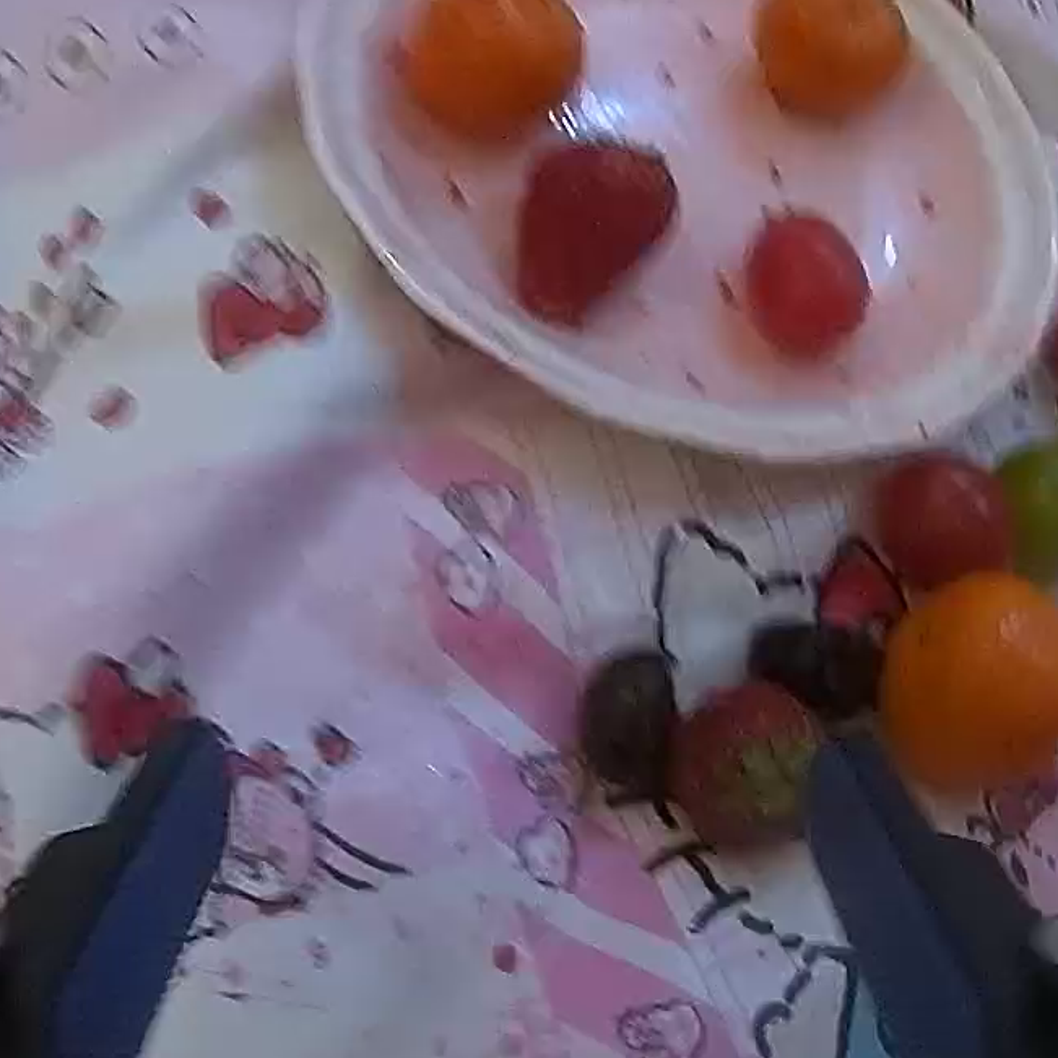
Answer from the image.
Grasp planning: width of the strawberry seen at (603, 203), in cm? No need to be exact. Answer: 3 centimetres.
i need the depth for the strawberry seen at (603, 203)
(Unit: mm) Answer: 207 millimetres.
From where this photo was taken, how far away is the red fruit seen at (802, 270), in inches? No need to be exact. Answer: 8 inches.
